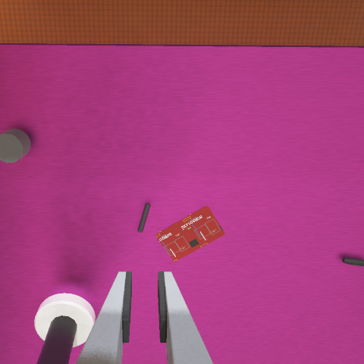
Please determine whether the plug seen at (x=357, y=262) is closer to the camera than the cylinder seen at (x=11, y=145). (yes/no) No.
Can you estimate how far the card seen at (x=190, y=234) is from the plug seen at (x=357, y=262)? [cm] 25.1 centimetres.
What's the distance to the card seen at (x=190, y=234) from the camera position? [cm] 47.9 centimetres.
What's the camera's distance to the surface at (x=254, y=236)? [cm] 49.3 centimetres.
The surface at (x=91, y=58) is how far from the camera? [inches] 15.2 inches.
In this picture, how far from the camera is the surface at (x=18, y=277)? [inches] 18.7 inches.
